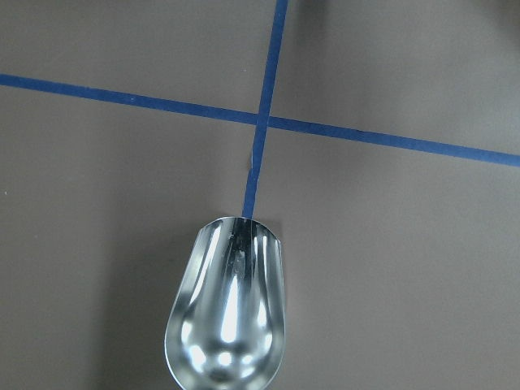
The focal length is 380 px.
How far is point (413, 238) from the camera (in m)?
0.340
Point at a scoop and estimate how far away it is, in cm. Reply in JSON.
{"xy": [224, 339], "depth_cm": 31.6}
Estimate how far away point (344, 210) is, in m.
0.339
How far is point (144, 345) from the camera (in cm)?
34.1
